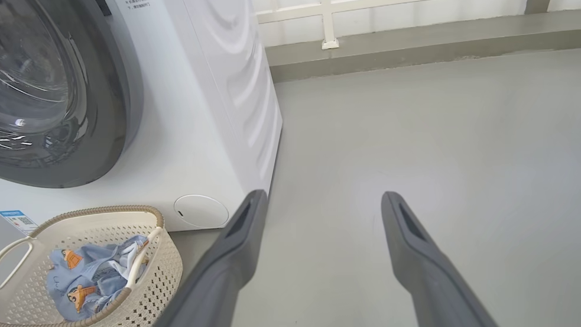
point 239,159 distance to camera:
54.5 centimeters
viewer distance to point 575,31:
89.9 centimeters
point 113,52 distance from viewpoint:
35.1 centimeters
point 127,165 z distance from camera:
53.3 centimeters
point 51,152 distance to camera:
48.4 centimeters
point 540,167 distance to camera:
58.2 centimeters
